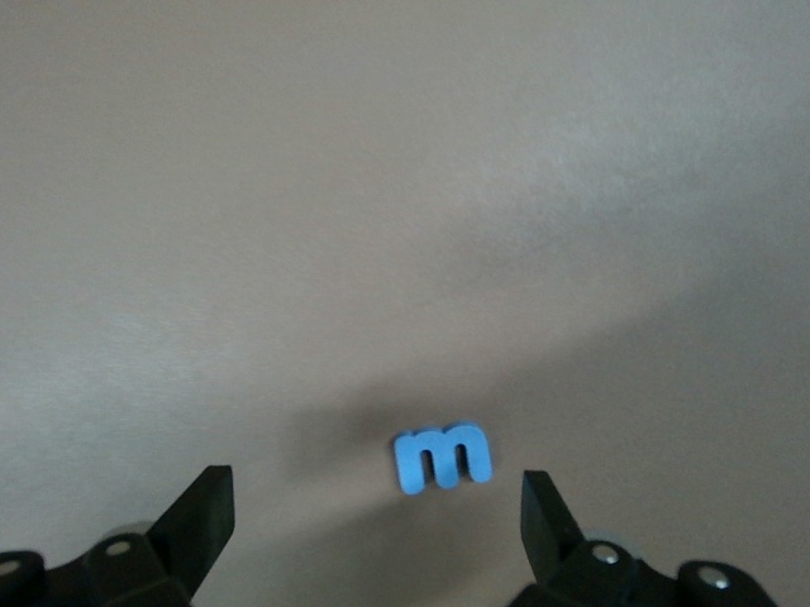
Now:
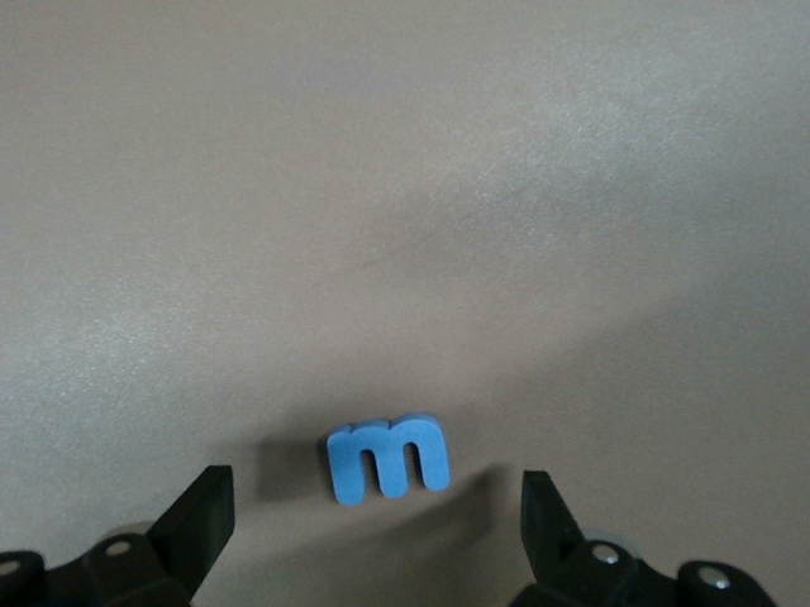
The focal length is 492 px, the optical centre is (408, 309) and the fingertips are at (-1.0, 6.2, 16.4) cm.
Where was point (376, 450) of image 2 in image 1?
[433, 451]
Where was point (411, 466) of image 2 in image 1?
[461, 463]
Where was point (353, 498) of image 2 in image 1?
[415, 489]
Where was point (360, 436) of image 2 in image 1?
[420, 439]
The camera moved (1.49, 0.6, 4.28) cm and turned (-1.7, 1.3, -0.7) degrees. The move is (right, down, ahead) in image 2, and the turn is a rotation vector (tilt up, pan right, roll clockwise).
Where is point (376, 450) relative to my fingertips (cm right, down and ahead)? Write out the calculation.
Match in image 1: (433, 451)
Lens distortion: small
Corrected for the turn = (433, 451) rotated by (1.7, -1.3, 0.7) degrees = (420, 435)
Parallax in x = 420 − 376 = 44 px
Pixels from centre = 420 − 408 = 12 px
Depth = (focal length × move right − pixels from centre × move ahead) / parallax = (492 × 1.49 − 12 × 4.28) / 44 = (733.08 − 51.36) / 44 = 681.72 / 44 = 15.5 cm
Right of the camera = (x − centre x) × depth / focal length = (376 − 408) × 15.5 / 492 = -1.0 cm
Down from the camera = (y − centre y) × depth / focal length = (450 − 309) × 15.5 / 492 = 4.4 cm
From the fingertips = (right, down, depth) − fingertips = (-1.0, 4.4, 15.5) − (-1.0, 6.2, 16.4) = (0.0, -1.8, -0.9) cm
Between the fingers? no
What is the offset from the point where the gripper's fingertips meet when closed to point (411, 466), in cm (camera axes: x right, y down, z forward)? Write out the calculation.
Match in image 1: (461, 463)
Lens distortion: small
Corrected for the turn = (461, 463) rotated by (1.7, -1.3, 0.7) degrees = (448, 447)
Parallax in x = 448 − 411 = 37 px
Pixels from centre = 448 − 408 = 40 px
Depth = (focal length × move right − pixels from centre × move ahead) / parallax = (492 × 1.49 − 40 × 4.28) / 37 = (733.08 − 171.2) / 37 = 561.88 / 37 = 15.2 cm
Right of the camera = (x − centre x) × depth / focal length = (411 − 408) × 15.2 / 492 = 0.1 cm
Down from the camera = (y − centre y) × depth / focal length = (466 − 309) × 15.2 / 492 = 4.9 cm
From the fingertips = (right, down, depth) − fingertips = (0.1, 4.9, 15.2) − (-1.0, 6.2, 16.4) = (1.1, -1.3, -1.2) cm
Between the fingers? maybe
